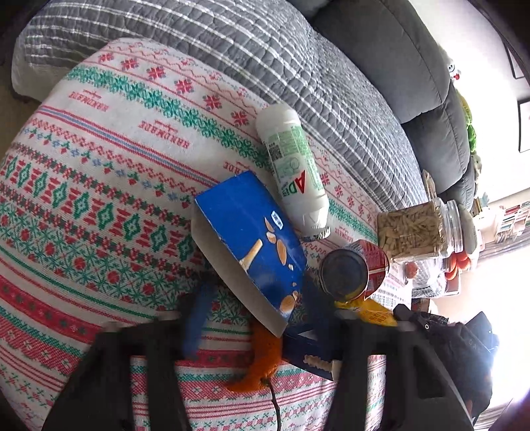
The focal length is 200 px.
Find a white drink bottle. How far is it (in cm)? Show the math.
Pixel: (293, 169)
Edge pixels: (275, 179), (316, 165)
Span in the image = √((316 - 275)² + (179 - 165)²) = 43 px
Actual span ≈ 3.5 cm
Distance = focal length × actual span / span in the image = 200 × 3.5 / 43 = 16.3 cm
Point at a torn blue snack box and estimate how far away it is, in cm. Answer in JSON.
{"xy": [252, 245], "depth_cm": 12.1}
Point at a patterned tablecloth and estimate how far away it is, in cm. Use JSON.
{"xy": [99, 186], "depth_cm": 9.4}
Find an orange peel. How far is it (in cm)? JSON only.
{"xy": [262, 361], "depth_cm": 12.1}
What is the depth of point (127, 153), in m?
0.107
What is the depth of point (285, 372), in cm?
14.5
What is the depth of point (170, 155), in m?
0.126
